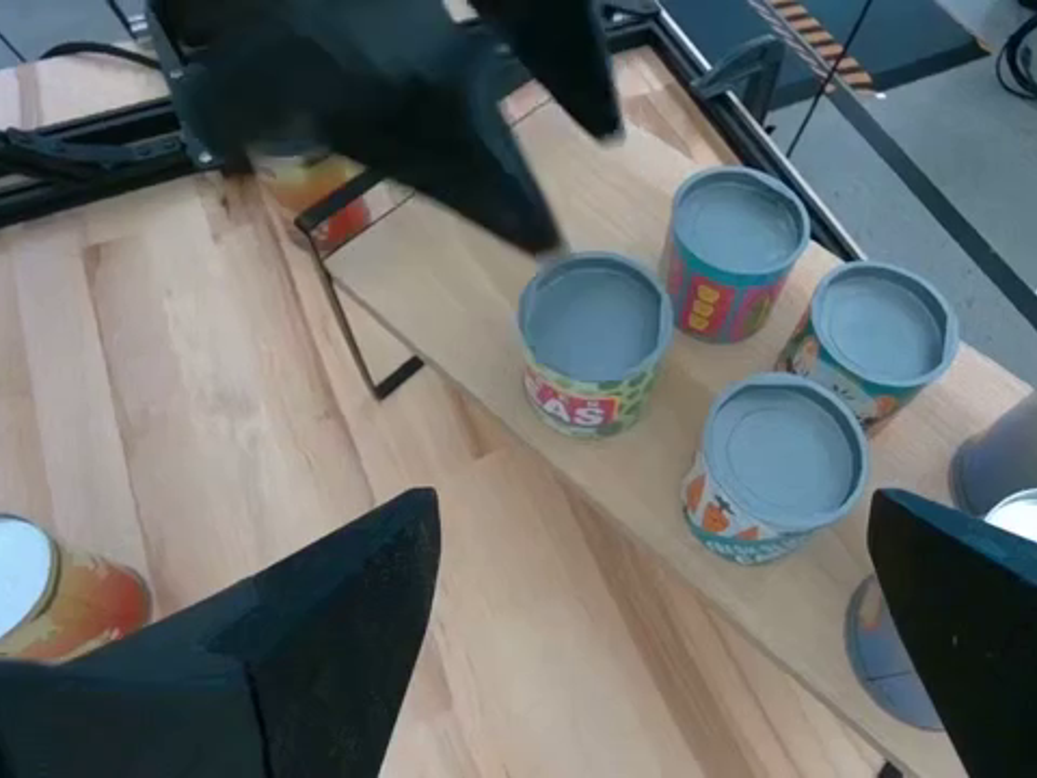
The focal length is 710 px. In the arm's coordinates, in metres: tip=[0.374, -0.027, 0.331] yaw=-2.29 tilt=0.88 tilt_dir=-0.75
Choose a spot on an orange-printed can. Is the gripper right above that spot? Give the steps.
Orange-printed can: at (22, 597)
Going straight down, the gripper lands at: (594, 717)
Gap right in the image ≈ -0.271 m
Gap up in the image ≈ 0.039 m
Image right, in the arm's axes = (cos(yaw), sin(yaw)) = (cos(-2.29), sin(-2.29)) = (-0.659, -0.752)
Image up, in the arm's axes = (-sin(yaw), cos(yaw)) = (0.752, -0.659)
Move = gap right × image right + gap up × image up = -0.271 × (-0.659, -0.752) + 0.039 × (0.752, -0.659) = (0.208, 0.178) m
New position = tip + move = (0.374, -0.027) + (0.208, 0.178) = (0.582, 0.151) m
Distance to move = √(0.208² + 0.178²) = 0.274 m
Lined up (within 0.02 m)? 0.274 ≥ 0.02, so no
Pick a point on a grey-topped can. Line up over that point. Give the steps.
Grey-topped can: at (774, 478)
Going straight down, the gripper lands at: (594, 717)
Gap right in the image ≈ 0.063 m
Gap up in the image ≈ 0.068 m
Image right, in the arm's axes = (cos(yaw), sin(yaw)) = (cos(-2.29), sin(-2.29)) = (-0.659, -0.752)
Image up, in the arm's axes = (-sin(yaw), cos(yaw)) = (0.752, -0.659)
Move = gap right × image right + gap up × image up = 0.063 × (-0.659, -0.752) + 0.068 × (0.752, -0.659) = (0.010, -0.092) m
New position = tip + move = (0.374, -0.027) + (0.010, -0.092) = (0.384, -0.119) m
Distance to move = √(0.010² + (-0.092)²) = 0.093 m
Lined up already (within 0.02 m)? 0.093 ≥ 0.02, so no
